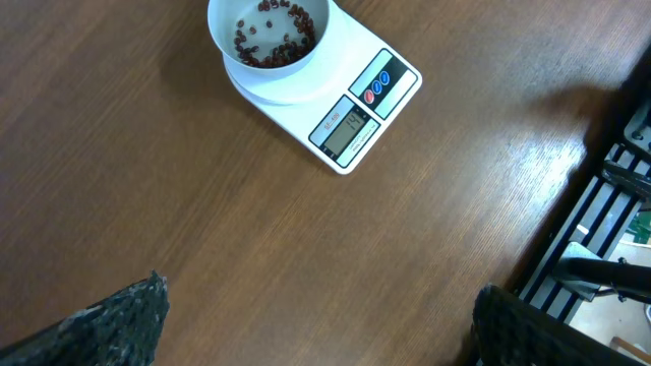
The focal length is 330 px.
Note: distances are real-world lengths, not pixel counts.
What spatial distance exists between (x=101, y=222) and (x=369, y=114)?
337 millimetres

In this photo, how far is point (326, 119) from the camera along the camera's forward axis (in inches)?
14.76

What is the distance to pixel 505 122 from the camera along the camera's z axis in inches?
15.65

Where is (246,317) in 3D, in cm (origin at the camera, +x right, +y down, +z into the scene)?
(-8.9, 15.1, 37.0)

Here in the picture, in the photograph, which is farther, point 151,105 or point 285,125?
point 151,105

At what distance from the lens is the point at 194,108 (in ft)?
1.31

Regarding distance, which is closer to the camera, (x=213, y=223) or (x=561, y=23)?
(x=213, y=223)

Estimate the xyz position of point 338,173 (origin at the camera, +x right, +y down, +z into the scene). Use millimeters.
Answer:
(14, -12, 389)

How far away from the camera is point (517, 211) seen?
0.39 metres

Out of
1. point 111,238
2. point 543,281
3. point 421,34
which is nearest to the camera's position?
point 543,281

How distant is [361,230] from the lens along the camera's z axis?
15.03 inches

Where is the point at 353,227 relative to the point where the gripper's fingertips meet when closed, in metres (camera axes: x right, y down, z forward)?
(0.033, 0.017, 0.287)

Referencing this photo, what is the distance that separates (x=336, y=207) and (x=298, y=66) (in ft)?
0.53

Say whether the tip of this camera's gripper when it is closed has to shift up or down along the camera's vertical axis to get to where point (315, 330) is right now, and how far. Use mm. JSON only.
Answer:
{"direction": "down", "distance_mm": 131}

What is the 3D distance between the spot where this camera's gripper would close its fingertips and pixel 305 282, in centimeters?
29.1

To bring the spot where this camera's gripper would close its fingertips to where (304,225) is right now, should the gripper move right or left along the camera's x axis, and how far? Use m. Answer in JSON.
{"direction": "left", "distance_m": 0.024}

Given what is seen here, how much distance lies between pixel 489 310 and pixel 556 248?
1.126 ft

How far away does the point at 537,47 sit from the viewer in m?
0.41

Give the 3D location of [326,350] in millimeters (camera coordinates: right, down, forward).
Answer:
(0, 186, 366)

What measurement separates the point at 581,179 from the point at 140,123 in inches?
20.99

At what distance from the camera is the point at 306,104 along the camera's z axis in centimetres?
37.4

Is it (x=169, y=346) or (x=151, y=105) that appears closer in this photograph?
(x=169, y=346)

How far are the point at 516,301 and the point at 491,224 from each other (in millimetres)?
335

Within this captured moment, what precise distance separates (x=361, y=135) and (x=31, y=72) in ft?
1.37

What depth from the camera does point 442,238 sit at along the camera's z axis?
381 millimetres

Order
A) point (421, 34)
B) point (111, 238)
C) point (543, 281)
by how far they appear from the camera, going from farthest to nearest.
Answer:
1. point (421, 34)
2. point (111, 238)
3. point (543, 281)

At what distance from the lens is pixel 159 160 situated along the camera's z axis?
1.286 feet
